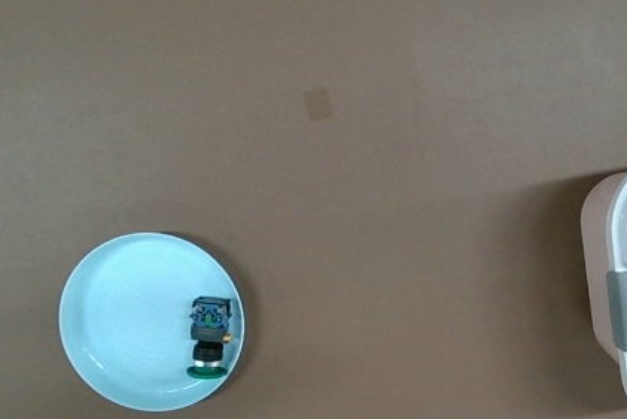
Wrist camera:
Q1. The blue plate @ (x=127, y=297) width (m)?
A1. My estimate is 0.184 metres.

